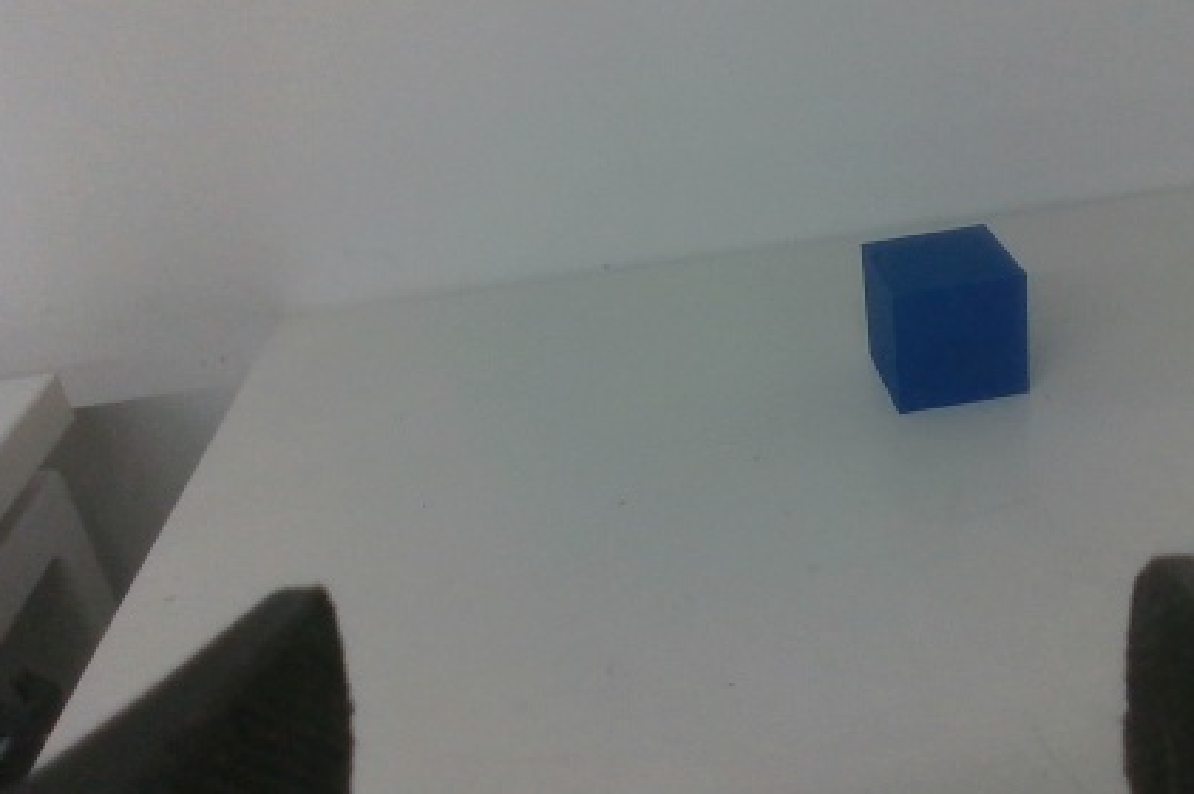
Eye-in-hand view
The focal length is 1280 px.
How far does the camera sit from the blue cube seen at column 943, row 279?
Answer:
Approximately 0.472 metres.
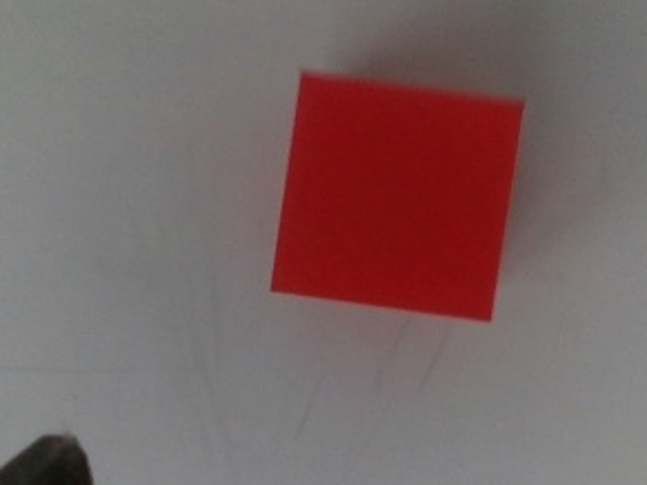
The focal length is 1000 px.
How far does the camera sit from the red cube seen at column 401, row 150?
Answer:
Approximately 0.219 metres.
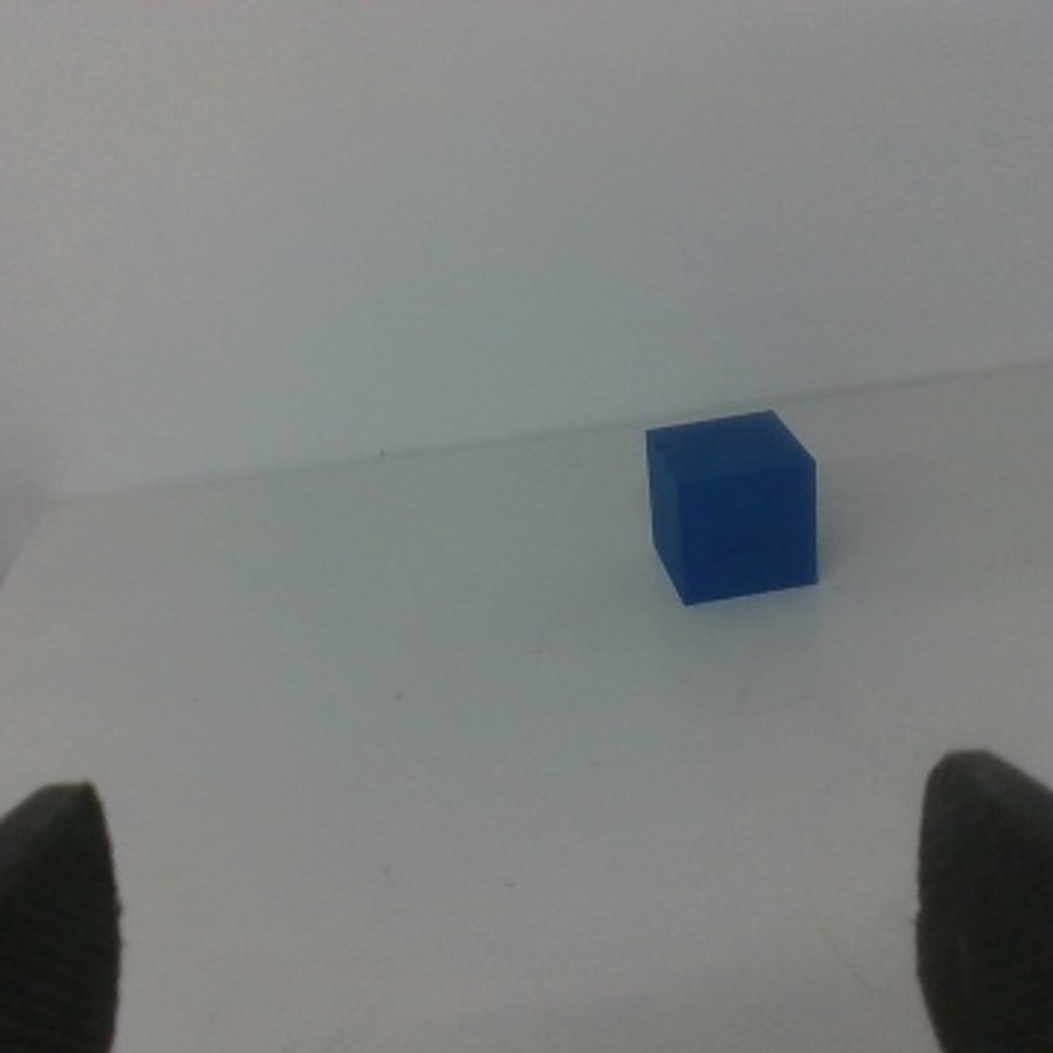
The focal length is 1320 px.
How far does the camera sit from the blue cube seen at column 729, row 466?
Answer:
Approximately 0.472 metres.
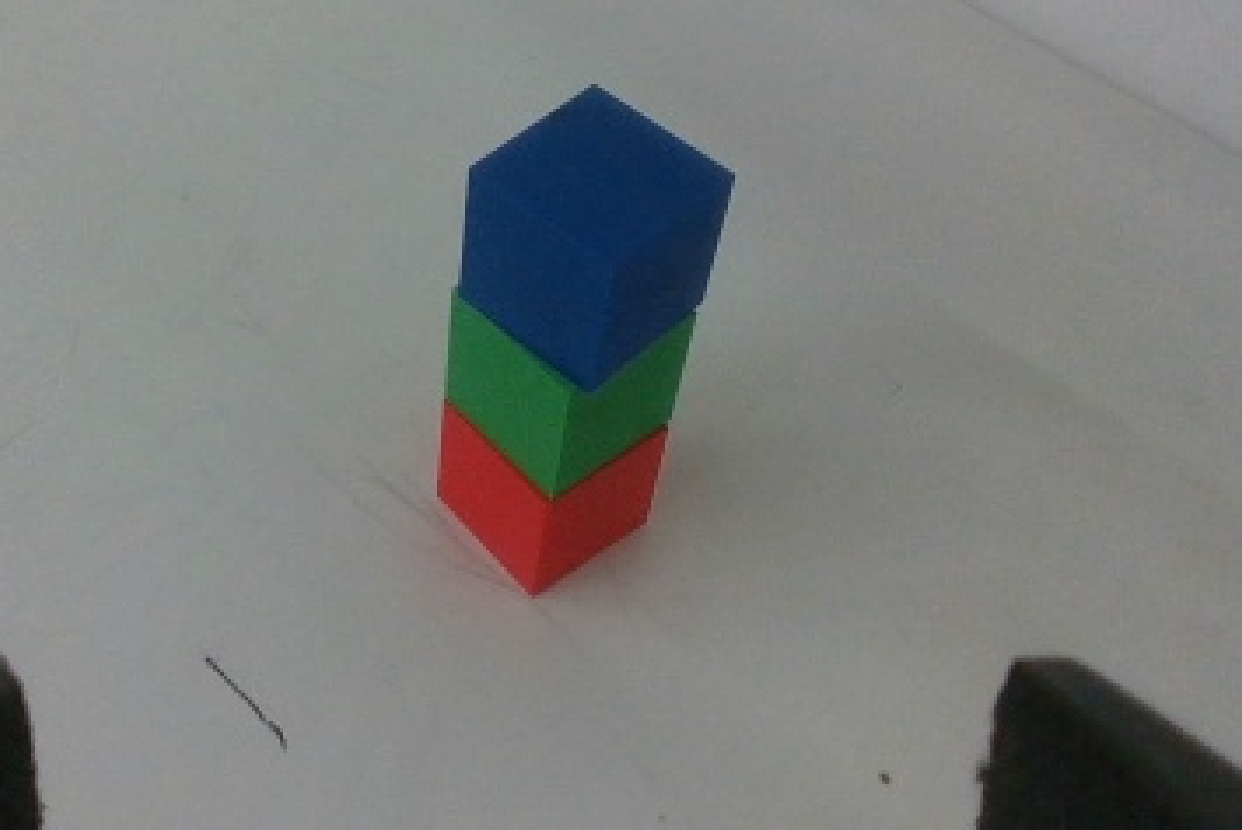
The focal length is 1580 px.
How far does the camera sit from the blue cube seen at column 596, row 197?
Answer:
Approximately 0.410 metres.
